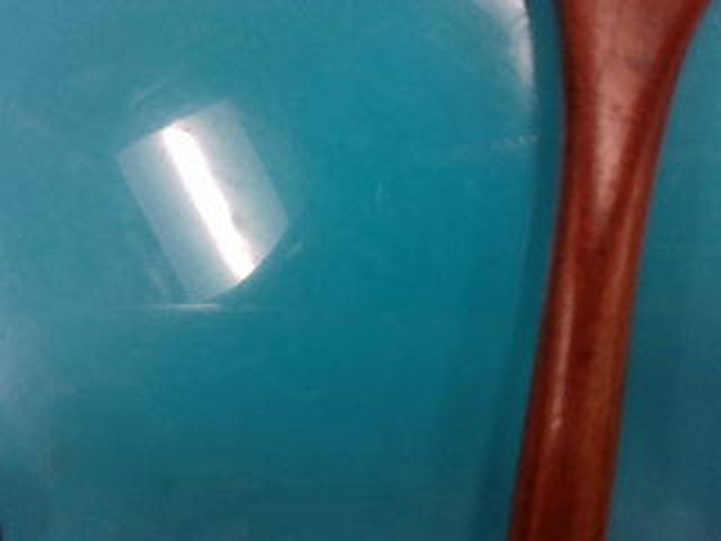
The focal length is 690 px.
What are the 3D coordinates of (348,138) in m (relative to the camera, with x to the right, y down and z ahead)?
(-0.003, -0.014, 0.075)

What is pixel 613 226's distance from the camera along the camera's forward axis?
6.8cm

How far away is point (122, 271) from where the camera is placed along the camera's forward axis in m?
0.077

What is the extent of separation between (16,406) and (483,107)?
61mm

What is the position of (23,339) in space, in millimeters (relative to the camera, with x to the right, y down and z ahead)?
(-39, 8, 77)

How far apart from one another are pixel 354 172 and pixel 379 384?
0.024 metres

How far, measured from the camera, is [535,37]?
73mm

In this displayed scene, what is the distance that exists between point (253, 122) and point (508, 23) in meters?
0.029

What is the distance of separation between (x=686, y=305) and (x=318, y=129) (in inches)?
1.72

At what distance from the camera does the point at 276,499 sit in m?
0.077

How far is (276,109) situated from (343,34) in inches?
0.43

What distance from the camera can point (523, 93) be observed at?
2.91 inches

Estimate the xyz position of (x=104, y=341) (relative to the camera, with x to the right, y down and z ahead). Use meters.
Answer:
(-0.030, 0.008, 0.077)

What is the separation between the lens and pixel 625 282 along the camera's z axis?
0.068m

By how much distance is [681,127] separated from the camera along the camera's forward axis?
73 millimetres

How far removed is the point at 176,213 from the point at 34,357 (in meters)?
0.023

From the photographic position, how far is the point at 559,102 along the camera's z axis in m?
0.073

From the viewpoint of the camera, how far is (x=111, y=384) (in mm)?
77
